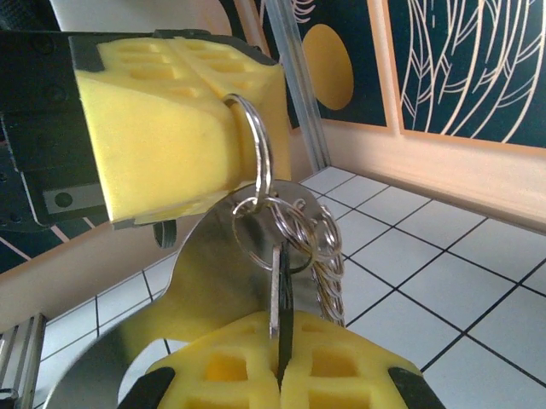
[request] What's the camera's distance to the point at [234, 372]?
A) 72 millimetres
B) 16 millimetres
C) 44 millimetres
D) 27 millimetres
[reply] A
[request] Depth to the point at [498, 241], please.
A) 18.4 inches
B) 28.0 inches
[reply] A
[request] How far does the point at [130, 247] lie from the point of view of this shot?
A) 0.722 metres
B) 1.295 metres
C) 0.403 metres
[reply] A
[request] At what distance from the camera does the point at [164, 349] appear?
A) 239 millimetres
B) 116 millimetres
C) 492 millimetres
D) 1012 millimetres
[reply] C
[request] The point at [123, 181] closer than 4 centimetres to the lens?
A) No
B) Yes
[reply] A
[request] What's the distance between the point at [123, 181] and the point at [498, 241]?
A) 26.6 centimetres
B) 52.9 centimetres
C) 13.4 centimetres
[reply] B
